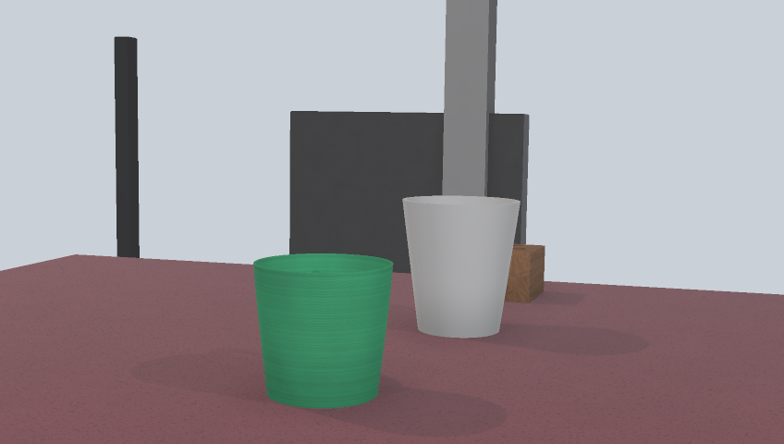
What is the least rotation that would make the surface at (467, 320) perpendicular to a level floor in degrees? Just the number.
8

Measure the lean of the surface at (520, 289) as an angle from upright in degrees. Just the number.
0

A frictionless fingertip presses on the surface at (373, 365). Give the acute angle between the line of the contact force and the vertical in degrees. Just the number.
83

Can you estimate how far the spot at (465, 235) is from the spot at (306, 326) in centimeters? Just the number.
21.0

